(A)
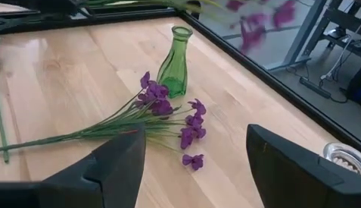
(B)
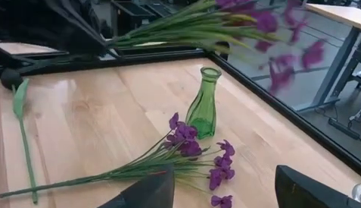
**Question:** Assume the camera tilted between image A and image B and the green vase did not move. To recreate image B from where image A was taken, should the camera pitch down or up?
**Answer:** up

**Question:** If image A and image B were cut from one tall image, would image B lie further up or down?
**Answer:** up

